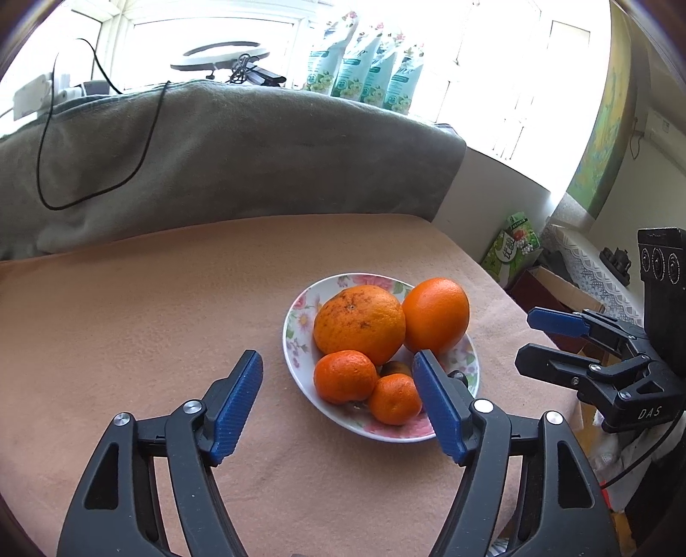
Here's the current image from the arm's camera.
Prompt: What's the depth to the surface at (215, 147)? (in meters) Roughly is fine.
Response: 0.24 m

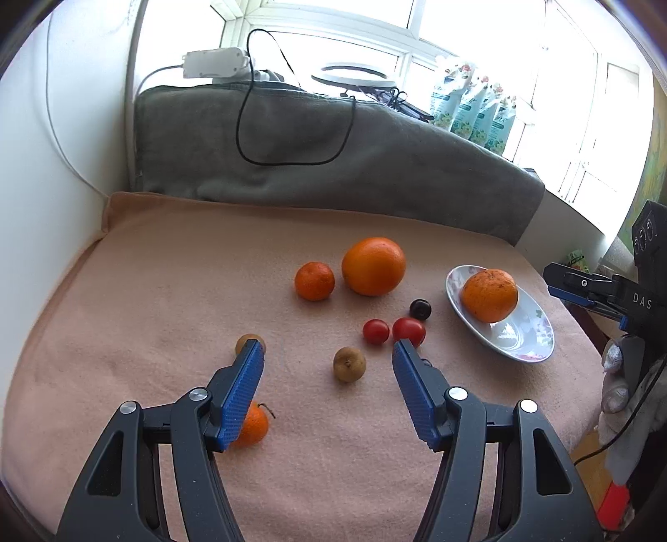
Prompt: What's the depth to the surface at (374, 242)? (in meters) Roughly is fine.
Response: 0.27 m

